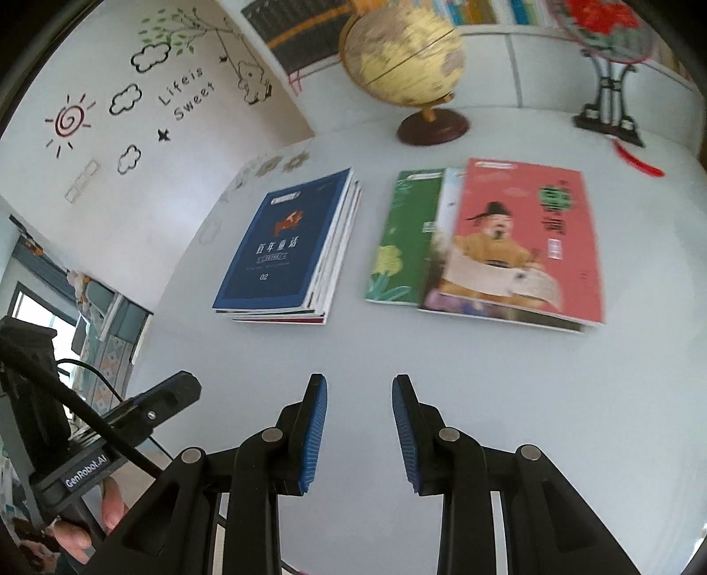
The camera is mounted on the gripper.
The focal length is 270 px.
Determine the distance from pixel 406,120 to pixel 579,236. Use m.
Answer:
~0.388 metres
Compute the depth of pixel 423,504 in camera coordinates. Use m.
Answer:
It's roughly 0.181 metres from the lens.
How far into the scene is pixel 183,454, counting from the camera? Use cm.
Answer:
About 6.2 centimetres.
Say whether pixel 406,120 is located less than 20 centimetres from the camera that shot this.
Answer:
no
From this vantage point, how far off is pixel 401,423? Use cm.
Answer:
Roughly 9.4 centimetres from the viewpoint.
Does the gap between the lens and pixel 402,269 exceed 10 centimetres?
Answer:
yes
